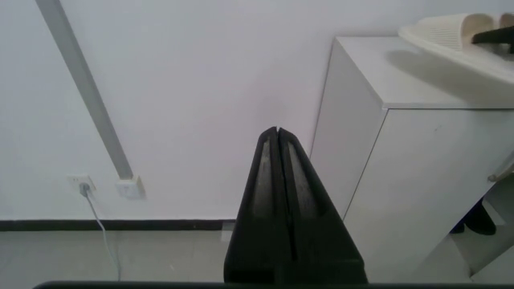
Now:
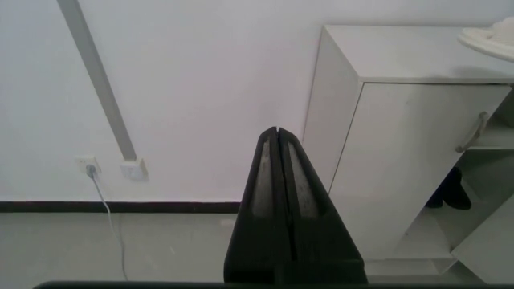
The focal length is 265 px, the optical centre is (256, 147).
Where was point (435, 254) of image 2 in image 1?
[454, 279]
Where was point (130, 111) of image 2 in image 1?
[124, 128]
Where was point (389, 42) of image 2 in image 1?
[410, 57]
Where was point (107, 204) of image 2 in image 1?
[101, 222]
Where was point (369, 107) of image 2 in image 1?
[393, 135]
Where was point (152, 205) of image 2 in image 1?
[149, 223]
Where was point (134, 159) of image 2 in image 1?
[130, 177]
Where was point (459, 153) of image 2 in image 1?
[492, 182]
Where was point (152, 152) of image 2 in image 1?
[149, 170]
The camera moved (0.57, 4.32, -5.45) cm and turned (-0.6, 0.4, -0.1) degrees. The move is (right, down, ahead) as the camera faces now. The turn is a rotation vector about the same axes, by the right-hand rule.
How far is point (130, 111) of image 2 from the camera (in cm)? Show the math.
Match in image 1: (124, 128)
Lens distortion: small
Corrected for the turn = (124, 128) rotated by (0.6, -0.4, 0.1) degrees = (122, 125)
Shift in y = 125 − 111 = 14 px
Pixels from centre = 125 − 147 = -22 px
Depth = (focal length × move down − pixels from centre × move ahead) / shift = (265 × 4.32 − (-22) × (-5.45)) / 14 = (1144.8 − 119.9) / 14 = 1024.9 / 14 = 73.2 cm
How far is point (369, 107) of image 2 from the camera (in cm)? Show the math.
Match in image 1: (393, 135)
Lens distortion: small
Corrected for the turn = (393, 135) rotated by (0.6, -0.4, 0.1) degrees = (391, 133)
Shift in y = 133 − 107 = 26 px
Pixels from centre = 133 − 147 = -14 px
Depth = (focal length × move down − pixels from centre × move ahead) / shift = (265 × 4.32 − (-14) × (-5.45)) / 26 = (1144.8 − 76.3) / 26 = 1068.5 / 26 = 41.1 cm
